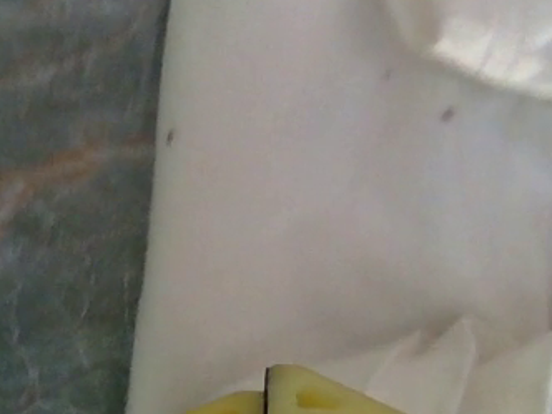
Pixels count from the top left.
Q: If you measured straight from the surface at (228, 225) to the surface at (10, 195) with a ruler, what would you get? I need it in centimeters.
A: 4.0
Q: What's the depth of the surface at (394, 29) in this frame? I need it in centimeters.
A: 12.6
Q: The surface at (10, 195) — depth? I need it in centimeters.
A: 11.7
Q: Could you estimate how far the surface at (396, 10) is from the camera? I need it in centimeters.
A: 12.4
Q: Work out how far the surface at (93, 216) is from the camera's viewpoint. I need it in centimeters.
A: 12.2
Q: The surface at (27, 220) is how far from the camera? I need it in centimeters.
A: 11.9
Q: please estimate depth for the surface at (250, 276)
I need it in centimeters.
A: 12.6
